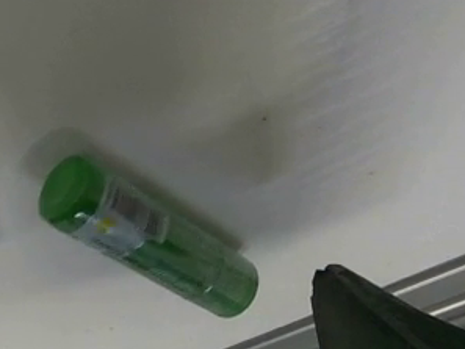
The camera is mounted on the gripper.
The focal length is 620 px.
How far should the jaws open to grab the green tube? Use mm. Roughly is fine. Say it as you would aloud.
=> eighteen millimetres
